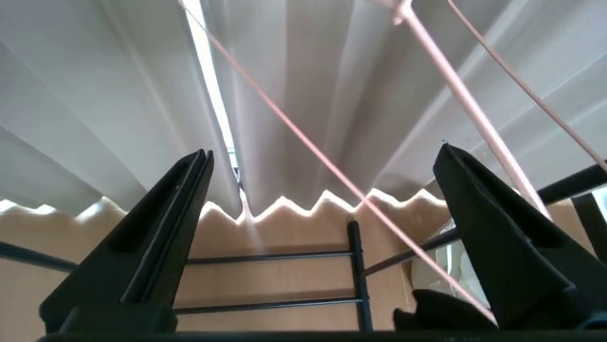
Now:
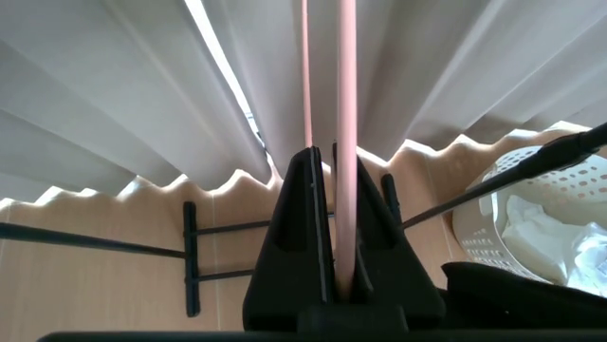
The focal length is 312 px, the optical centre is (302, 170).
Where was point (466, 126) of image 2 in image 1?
[426, 182]
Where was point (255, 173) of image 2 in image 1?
[227, 207]
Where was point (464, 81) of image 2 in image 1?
[427, 141]
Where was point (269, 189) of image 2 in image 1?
[238, 225]
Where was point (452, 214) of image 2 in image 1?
[411, 264]
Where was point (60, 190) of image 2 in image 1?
[13, 204]
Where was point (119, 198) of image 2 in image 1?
[78, 218]
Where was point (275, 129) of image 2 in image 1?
[254, 167]
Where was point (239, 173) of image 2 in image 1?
[210, 205]
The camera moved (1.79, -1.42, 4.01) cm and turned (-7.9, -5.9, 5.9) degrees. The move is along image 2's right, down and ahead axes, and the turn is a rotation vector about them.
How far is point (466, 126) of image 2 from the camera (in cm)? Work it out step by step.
In image 1: (426, 182)
Lens distortion: small
Without the rotation = (426, 182) rotated by (7.9, 5.9, -5.9) degrees = (464, 123)
Shift in y = 123 - 126 = -3 px, too small to triangulate
Depth ≈ 98.0 cm
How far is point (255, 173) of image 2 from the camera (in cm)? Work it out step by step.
In image 1: (227, 207)
Lens distortion: small
Without the rotation = (227, 207) rotated by (7.9, 5.9, -5.9) degrees = (263, 169)
Shift in x = 263 - 255 = 8 px, too small to triangulate
Depth ≈ 109.6 cm
